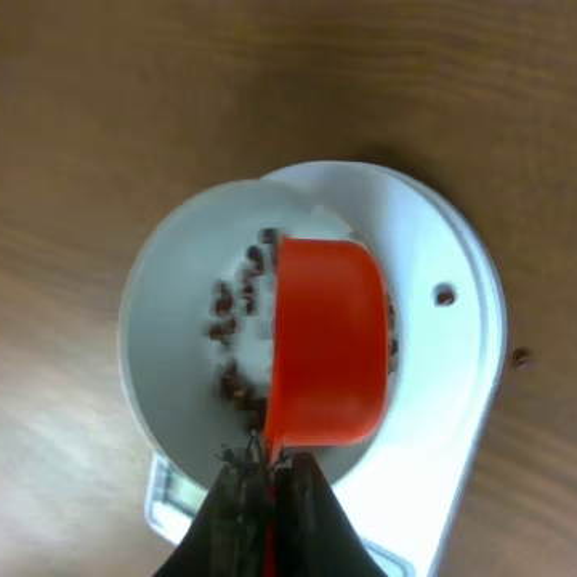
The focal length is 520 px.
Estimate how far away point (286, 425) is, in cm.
11.8
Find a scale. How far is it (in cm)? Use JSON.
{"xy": [398, 494], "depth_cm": 22.3}
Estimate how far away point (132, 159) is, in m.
0.331
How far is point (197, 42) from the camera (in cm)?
31.1
